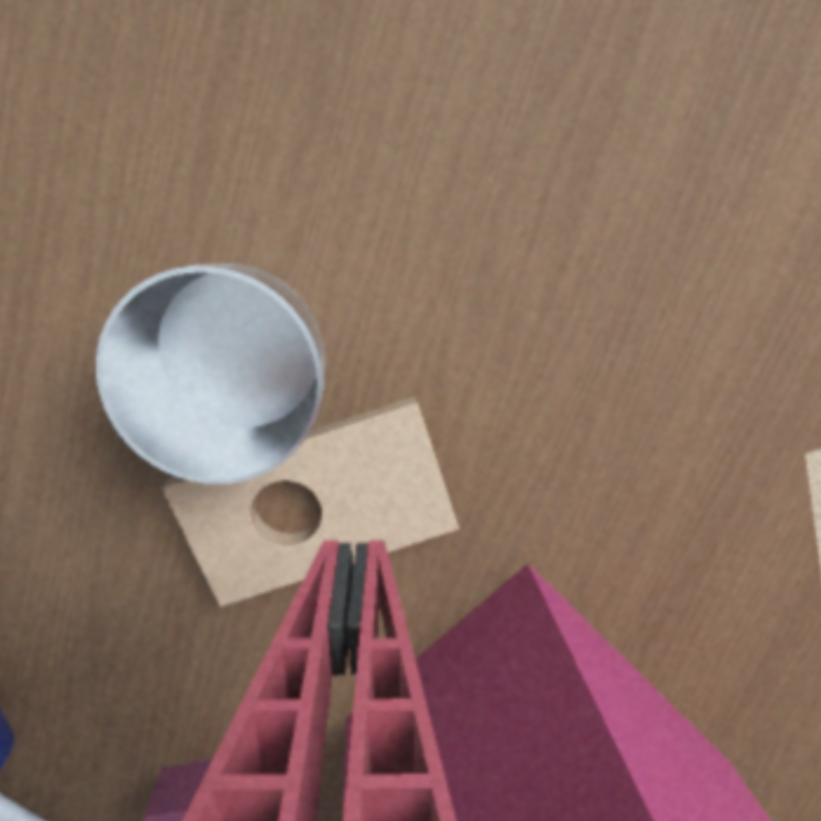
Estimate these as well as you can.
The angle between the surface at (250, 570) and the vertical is 90°.
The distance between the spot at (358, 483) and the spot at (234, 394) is 1.6 in.
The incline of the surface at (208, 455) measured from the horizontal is 88°.
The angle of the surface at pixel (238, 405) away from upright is 90°.
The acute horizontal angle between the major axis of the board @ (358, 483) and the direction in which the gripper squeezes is 18°.
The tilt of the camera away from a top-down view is 15°.
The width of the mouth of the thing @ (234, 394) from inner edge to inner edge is 1.8 in.
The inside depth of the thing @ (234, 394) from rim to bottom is 1.4 in.
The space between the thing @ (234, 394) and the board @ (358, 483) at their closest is 0.2 in.
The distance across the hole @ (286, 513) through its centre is 0.8 in.
